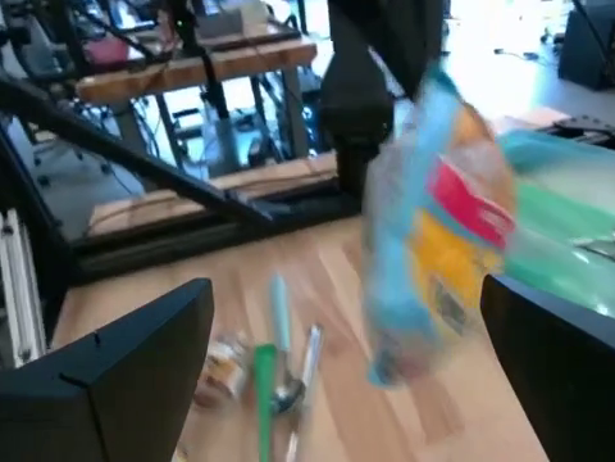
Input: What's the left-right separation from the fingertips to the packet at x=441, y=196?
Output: right: 32 millimeters
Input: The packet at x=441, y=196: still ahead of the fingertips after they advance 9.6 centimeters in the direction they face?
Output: no
